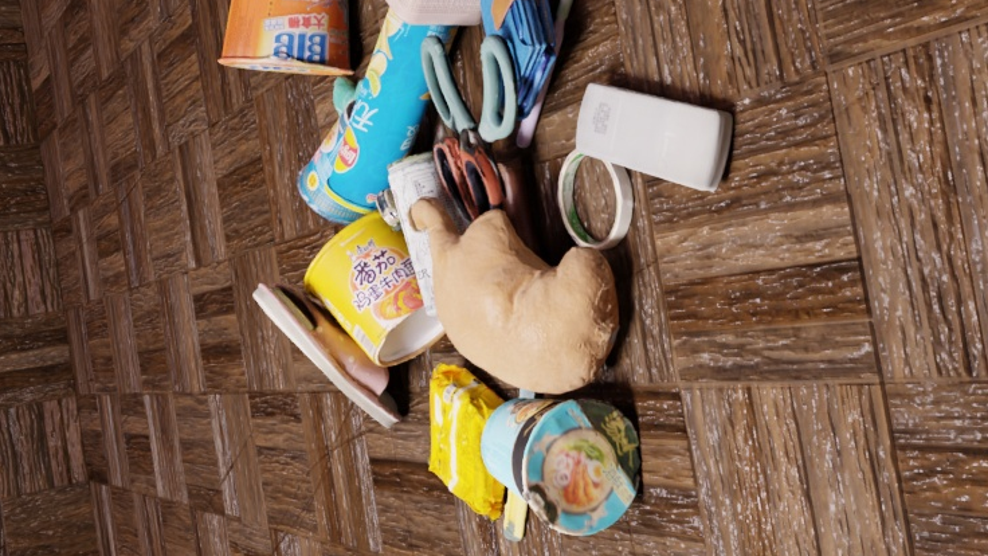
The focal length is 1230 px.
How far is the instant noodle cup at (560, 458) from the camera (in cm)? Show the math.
Edges: (482, 458), (641, 458)
Physical span ≈ 13.4 cm
Apparent span = 641 - 482 = 159 px
Distance = focal length * physical span / apparent span = 1230 * 13.4 / 159 = 103.7 cm
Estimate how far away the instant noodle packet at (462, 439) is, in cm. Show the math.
Edges: (467, 369), (467, 505)
Physical span ≈ 13.3 cm
Apparent span = 505 - 369 = 136 px
Distance = focal length * physical span / apparent span = 1230 * 13.3 / 136 = 120.3 cm
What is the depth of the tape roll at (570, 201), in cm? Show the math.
Edges: (581, 152), (581, 247)
Physical span ≈ 7.8 cm
Apparent span = 247 - 152 = 95 px
Distance = focal length * physical span / apparent span = 1230 * 7.8 / 95 = 101.0 cm
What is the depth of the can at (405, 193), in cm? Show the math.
Edges: (392, 163), (435, 316)
Physical span ≈ 14.7 cm
Apparent span = sqrt((435 - 392)^2 + (316 - 163)^2) = 159 px
Distance = focal length * physical span / apparent span = 1230 * 14.7 / 159 = 113.7 cm
